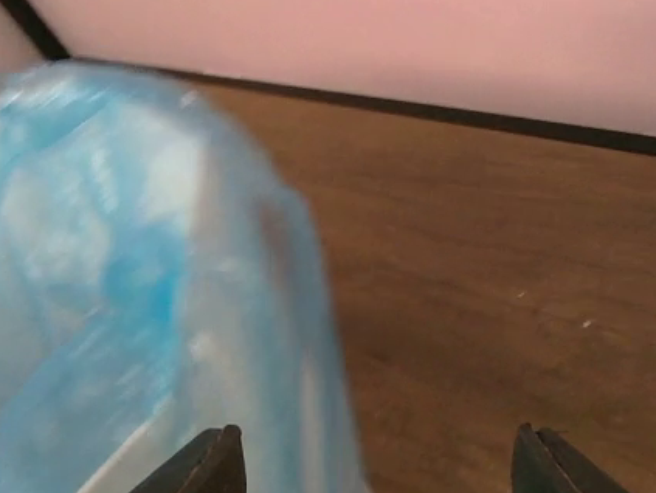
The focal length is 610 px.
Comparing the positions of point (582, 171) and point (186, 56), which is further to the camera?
point (186, 56)

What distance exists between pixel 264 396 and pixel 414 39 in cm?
48.4

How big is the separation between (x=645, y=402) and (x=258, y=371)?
12.31 inches

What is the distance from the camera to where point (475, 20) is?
51.4 cm

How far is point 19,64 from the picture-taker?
934 mm

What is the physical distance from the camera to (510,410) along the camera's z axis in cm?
39.5

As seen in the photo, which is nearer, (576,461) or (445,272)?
(576,461)

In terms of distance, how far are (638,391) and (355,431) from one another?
0.19m

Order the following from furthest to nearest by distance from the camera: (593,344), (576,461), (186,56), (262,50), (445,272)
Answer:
1. (186,56)
2. (262,50)
3. (445,272)
4. (593,344)
5. (576,461)

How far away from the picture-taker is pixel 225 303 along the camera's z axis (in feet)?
0.51

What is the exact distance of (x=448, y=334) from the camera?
1.456ft

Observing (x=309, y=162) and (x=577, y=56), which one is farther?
(x=309, y=162)

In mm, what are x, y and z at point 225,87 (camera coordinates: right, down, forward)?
(-124, -194, 746)

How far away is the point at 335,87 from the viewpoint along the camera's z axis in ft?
2.25

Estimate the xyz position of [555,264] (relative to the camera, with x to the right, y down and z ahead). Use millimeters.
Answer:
(173, 14, 449)

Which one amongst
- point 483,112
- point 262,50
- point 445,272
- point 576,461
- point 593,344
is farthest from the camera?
point 262,50

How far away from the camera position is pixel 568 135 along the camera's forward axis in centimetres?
53.3

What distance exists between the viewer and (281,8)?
0.63 meters

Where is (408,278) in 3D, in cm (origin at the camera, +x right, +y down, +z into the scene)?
(6.5, 2.6, 48.6)

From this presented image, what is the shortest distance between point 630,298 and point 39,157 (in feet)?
1.23

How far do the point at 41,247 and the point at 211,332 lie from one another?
0.485ft

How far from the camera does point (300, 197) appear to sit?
1.911ft

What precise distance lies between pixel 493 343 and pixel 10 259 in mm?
308
